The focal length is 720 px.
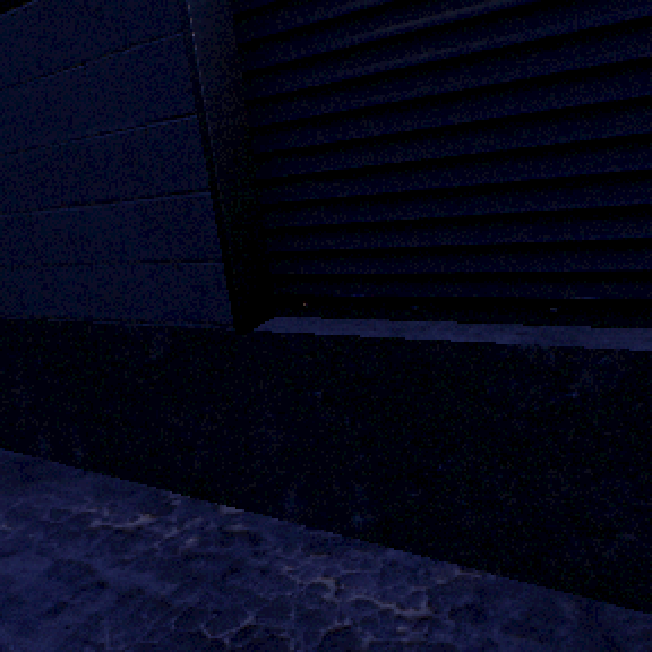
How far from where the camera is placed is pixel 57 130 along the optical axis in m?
3.50

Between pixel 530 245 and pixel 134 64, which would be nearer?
pixel 530 245

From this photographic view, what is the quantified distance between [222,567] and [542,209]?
2.32 metres

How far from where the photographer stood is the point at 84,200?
3561 millimetres

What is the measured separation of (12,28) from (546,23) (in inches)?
92.5

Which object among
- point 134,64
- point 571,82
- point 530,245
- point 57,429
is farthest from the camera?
point 57,429

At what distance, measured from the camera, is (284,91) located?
3075 mm

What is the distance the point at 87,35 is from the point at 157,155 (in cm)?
59

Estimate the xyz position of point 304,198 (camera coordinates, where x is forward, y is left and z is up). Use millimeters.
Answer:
(3175, 121, 508)

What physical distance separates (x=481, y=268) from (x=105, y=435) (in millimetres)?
2389

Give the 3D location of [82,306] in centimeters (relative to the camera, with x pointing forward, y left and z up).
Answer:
(384, 134, 10)

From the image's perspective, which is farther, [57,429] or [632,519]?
[57,429]

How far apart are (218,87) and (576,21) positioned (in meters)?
1.27

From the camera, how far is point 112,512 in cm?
443

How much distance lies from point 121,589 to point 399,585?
1436 mm

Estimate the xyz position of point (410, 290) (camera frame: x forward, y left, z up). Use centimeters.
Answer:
(306, -31, 12)

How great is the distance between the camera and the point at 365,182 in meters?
3.02

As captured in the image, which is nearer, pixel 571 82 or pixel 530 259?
pixel 571 82

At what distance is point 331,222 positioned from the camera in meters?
3.15

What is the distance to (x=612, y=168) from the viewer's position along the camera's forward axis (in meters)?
2.58

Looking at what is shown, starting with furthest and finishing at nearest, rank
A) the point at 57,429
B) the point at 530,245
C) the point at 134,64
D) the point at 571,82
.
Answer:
the point at 57,429 → the point at 134,64 → the point at 530,245 → the point at 571,82

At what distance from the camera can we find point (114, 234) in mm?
3530

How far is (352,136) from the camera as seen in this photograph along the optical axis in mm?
2987
